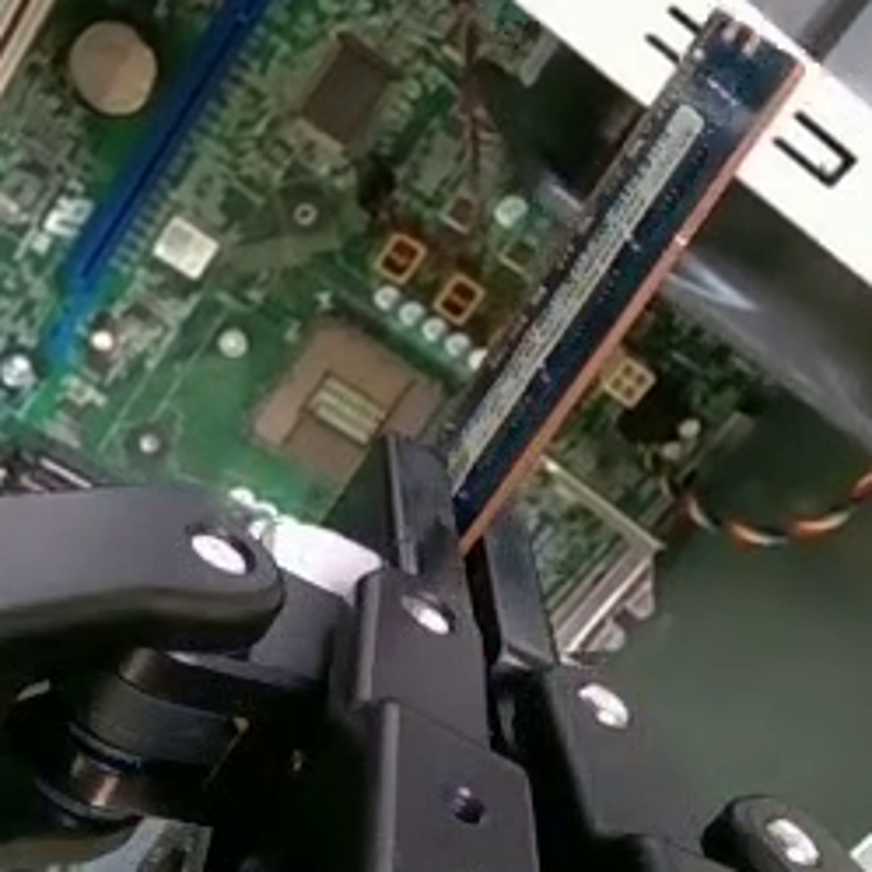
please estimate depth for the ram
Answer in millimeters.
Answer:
136 millimetres, roughly.
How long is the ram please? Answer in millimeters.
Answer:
Somewhere around 53 millimetres.
